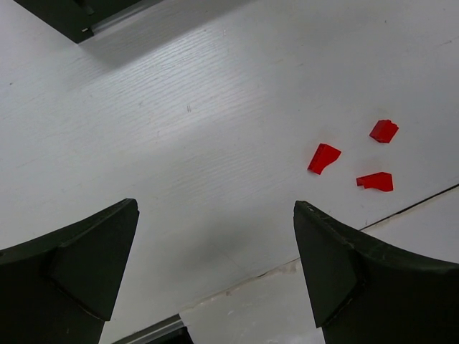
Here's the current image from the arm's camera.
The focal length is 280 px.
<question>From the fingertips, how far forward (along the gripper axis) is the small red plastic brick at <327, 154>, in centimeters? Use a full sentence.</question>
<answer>Only counting the approach direction, the small red plastic brick at <327, 154> is forward of the fingertip plane by 12.0 cm.</answer>
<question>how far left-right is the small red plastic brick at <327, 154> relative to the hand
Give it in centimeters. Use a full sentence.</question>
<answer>Laterally, the small red plastic brick at <327, 154> lies away from the gripper tips by 11.2 cm to the right.</answer>
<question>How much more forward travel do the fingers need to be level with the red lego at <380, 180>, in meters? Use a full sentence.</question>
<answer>The axial distance from the jaws to the red lego at <380, 180> is 0.105 m.</answer>
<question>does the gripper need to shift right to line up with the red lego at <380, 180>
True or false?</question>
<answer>True.</answer>
